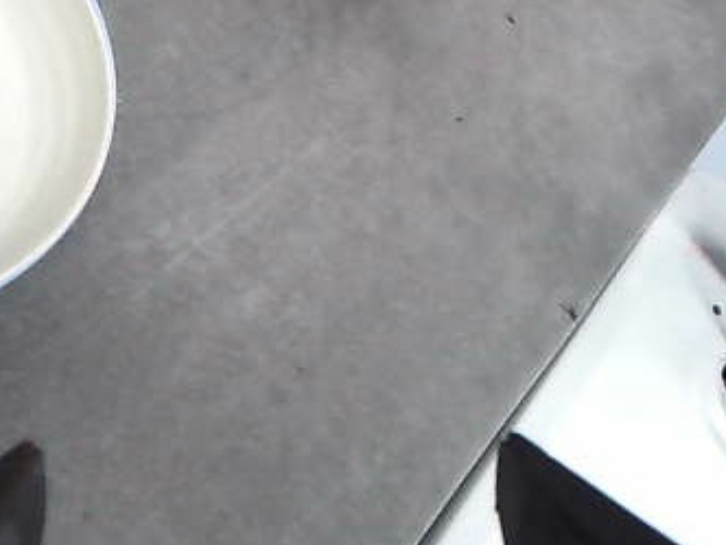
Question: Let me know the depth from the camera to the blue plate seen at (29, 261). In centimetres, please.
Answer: 29.4 cm.

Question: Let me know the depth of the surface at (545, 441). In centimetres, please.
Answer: 44.5 cm.

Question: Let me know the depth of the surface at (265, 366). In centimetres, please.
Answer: 38.4 cm.

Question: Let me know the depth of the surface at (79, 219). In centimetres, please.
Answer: 36.5 cm.

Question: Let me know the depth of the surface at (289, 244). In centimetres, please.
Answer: 40.9 cm.

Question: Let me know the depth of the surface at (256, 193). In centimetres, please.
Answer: 40.8 cm.

